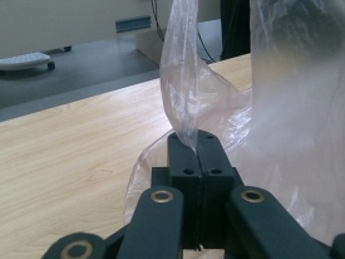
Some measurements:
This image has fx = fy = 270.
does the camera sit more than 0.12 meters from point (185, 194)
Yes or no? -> No
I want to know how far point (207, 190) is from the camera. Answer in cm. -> 7.9 centimeters
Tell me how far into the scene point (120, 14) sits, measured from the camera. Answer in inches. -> 56.8 inches
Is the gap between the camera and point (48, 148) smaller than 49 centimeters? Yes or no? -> Yes
